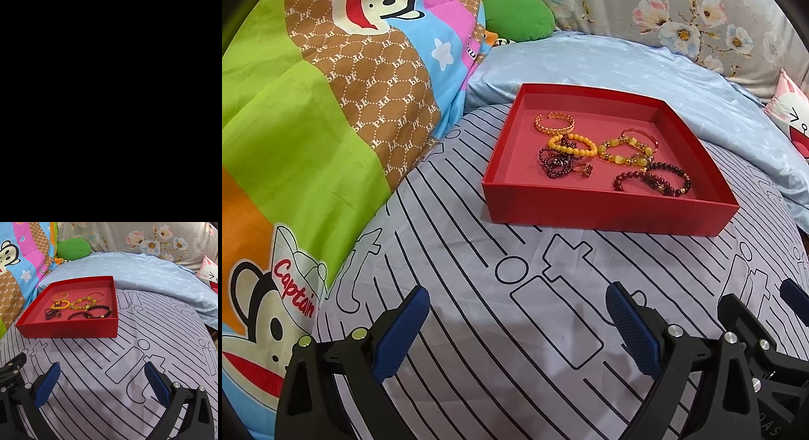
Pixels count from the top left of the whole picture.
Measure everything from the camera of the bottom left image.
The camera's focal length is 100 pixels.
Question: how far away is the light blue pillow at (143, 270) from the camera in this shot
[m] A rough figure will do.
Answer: 0.44 m

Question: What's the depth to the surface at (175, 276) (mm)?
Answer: 458 mm

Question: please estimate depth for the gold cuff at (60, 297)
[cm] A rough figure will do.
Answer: 33 cm

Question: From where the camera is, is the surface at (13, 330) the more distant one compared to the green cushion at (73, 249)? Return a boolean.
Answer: false

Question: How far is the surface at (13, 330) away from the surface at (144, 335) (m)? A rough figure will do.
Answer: 0.38 m

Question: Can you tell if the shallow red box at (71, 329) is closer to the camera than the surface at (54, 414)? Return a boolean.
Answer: false

